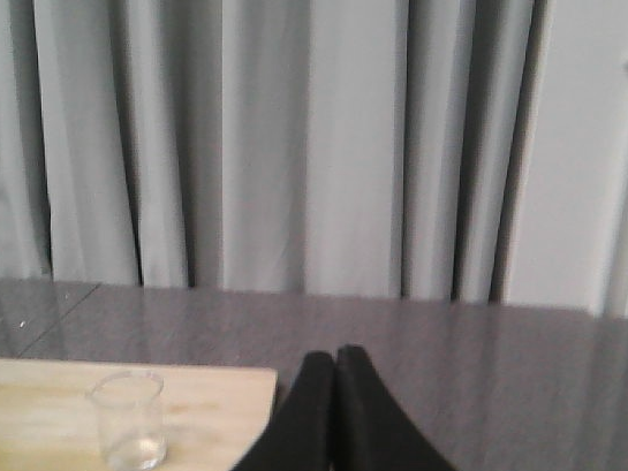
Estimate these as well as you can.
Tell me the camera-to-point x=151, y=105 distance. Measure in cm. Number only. 71.8
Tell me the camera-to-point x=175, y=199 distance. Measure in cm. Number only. 76.2
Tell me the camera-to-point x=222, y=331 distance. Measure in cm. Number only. 67.6
